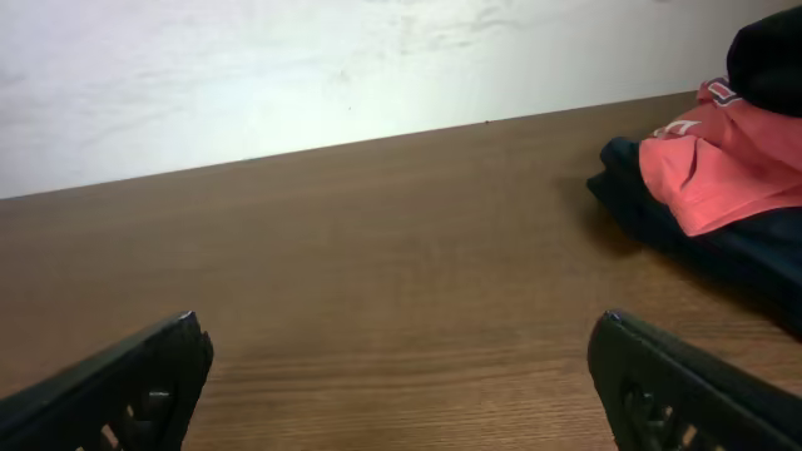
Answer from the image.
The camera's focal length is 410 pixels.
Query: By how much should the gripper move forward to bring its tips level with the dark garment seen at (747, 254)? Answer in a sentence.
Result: Ignoring sideways offset, the dark garment seen at (747, 254) is ahead of the fingertips along the gripper's axis by 15.4 cm.
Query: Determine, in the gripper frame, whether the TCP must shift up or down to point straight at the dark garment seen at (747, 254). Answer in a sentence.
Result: In the gripper frame, pointing straight at the dark garment seen at (747, 254) requires the gripper to move down.
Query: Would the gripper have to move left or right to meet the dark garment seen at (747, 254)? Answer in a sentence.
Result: Relative to the gripper, the dark garment seen at (747, 254) is on the right.
